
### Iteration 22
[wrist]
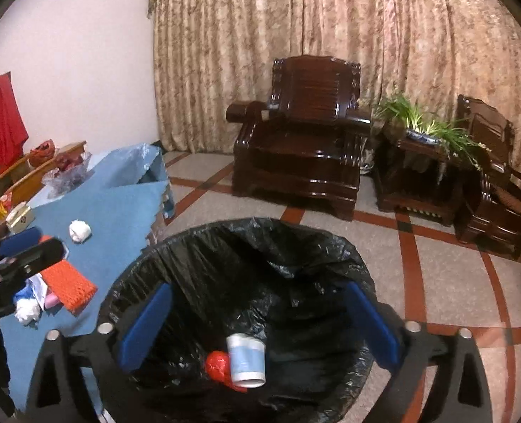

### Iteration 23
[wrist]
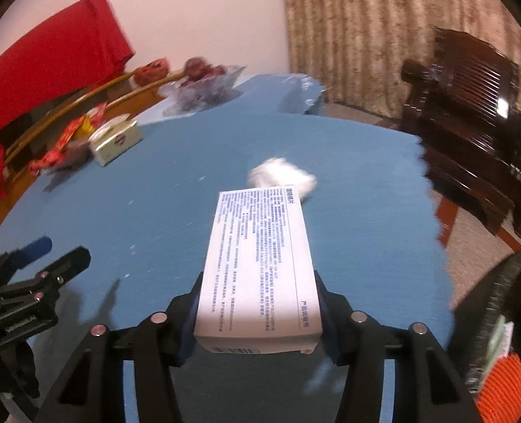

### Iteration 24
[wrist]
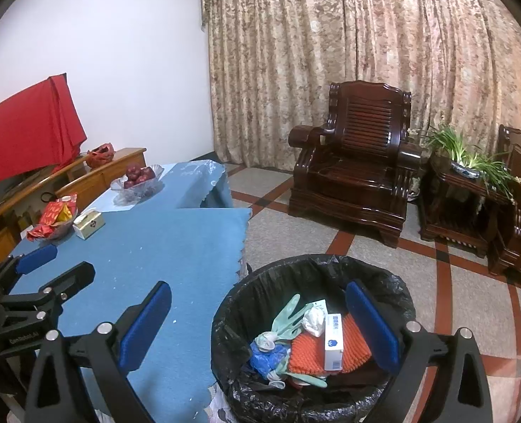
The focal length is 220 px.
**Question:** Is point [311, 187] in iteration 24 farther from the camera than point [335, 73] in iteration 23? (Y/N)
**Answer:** N

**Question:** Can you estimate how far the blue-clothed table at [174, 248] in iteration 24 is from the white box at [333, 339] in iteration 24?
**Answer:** 0.450 meters

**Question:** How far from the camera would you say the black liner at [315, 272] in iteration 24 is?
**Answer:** 0.441 meters

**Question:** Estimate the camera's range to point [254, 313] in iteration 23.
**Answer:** 0.087 meters

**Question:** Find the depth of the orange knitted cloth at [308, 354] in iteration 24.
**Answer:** 0.325 meters

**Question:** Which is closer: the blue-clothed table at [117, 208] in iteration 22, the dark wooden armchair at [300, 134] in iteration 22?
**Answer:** the blue-clothed table

